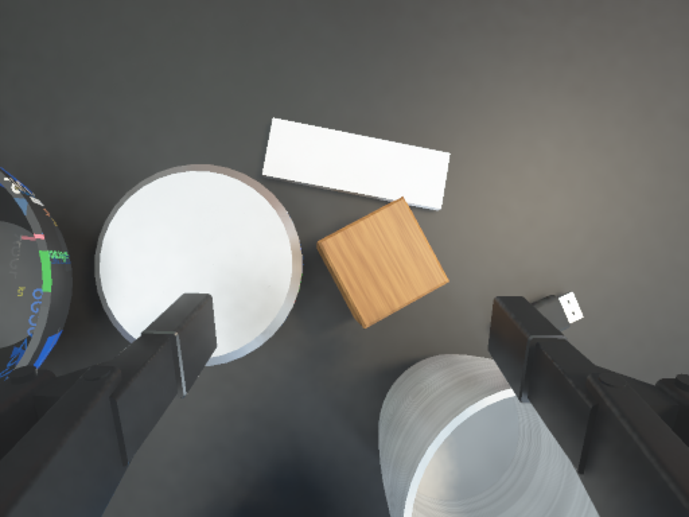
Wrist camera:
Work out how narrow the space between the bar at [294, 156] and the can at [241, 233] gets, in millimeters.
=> 7
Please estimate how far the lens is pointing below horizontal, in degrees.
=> 85
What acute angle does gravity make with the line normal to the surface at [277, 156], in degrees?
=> 0
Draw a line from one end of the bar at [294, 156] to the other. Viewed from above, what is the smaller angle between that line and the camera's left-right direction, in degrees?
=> 10
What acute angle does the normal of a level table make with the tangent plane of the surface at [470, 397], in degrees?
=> 1
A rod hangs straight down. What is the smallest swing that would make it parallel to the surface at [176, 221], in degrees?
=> 90
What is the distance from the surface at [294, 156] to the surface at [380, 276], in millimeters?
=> 78
